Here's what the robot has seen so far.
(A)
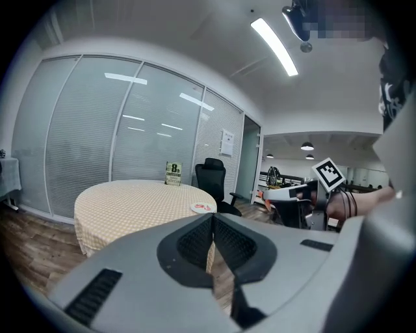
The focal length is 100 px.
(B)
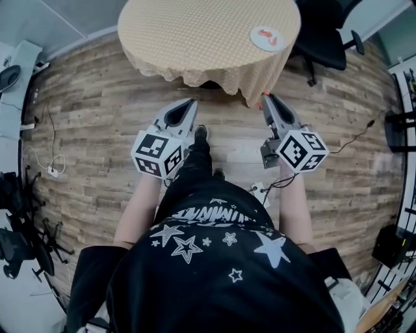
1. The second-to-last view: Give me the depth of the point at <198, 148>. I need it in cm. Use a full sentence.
From the look of it, the point at <198, 148> is 152.4 cm from the camera.
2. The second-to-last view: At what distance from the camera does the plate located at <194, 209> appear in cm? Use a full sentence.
The depth of the plate located at <194, 209> is 54.3 cm.
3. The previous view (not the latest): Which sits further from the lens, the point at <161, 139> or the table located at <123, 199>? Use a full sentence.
Of the table located at <123, 199> and the point at <161, 139>, the camera is farther from the point at <161, 139>.
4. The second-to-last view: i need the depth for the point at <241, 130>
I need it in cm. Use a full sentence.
The photo places the point at <241, 130> at a depth of 209.5 cm.
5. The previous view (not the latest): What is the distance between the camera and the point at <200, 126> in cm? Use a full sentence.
Seen from the camera, the point at <200, 126> lies at a depth of 151.1 cm.
